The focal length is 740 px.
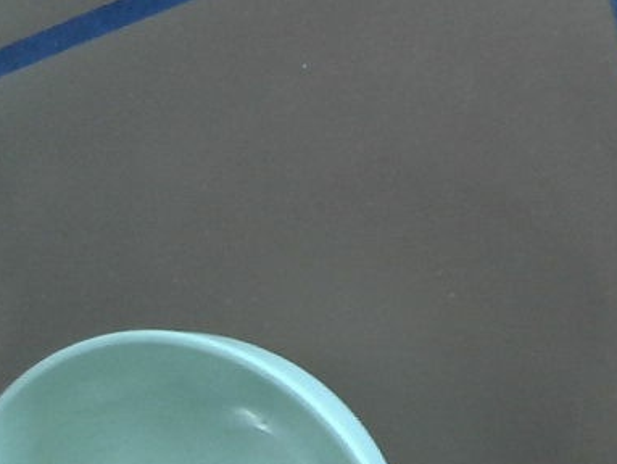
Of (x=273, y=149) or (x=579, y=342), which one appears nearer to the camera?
(x=579, y=342)

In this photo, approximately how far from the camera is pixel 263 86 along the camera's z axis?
0.244 meters

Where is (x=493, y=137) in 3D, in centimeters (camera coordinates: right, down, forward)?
(5.6, -2.8, 22.1)

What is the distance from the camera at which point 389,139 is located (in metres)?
0.232

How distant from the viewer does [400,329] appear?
0.766 feet

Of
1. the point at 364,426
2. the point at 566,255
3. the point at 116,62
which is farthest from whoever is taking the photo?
the point at 116,62

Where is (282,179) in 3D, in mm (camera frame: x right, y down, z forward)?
(-8, -17, 244)

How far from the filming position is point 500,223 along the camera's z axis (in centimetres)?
22.2

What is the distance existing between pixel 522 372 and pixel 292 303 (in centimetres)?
7.5

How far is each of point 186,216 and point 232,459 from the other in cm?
8.0

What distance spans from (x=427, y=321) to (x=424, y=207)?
35 millimetres

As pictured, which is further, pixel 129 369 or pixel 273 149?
pixel 273 149

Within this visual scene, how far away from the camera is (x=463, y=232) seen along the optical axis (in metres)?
0.226

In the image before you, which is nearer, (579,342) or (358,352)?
(579,342)

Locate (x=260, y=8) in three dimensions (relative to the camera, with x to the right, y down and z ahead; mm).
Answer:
(-16, -74, 244)

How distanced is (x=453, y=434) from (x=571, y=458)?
0.035m

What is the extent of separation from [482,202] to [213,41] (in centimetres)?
10.5

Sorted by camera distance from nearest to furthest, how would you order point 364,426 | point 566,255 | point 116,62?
point 566,255 → point 364,426 → point 116,62

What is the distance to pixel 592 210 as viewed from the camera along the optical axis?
213 millimetres

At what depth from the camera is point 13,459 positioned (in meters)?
0.227

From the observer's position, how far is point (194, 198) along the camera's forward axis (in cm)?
25.5

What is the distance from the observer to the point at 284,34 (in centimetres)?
24.1

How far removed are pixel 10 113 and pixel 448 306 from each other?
17.3 cm
